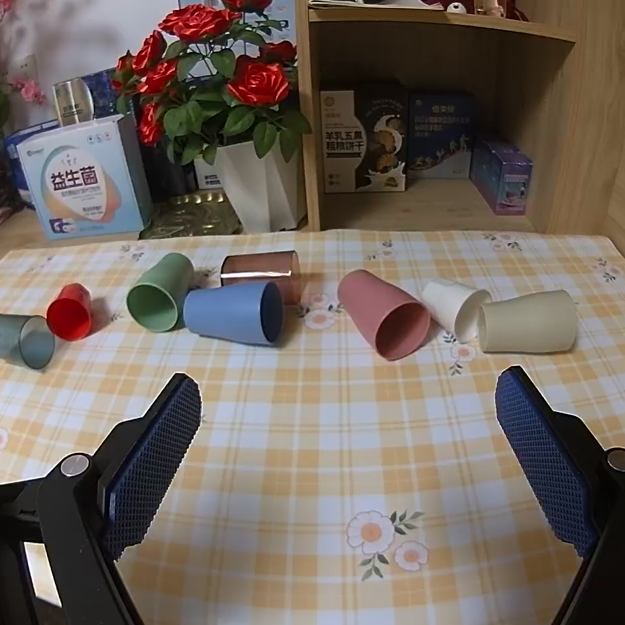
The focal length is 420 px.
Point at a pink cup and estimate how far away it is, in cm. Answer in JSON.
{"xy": [383, 315], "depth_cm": 41.1}
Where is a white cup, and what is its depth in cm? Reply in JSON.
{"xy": [451, 307], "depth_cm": 44.1}
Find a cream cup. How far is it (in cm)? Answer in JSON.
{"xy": [528, 322], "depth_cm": 41.3}
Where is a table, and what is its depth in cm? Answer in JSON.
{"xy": [351, 496], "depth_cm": 31.4}
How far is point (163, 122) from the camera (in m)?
0.552
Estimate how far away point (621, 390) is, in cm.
38.2
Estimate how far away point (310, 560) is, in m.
0.265
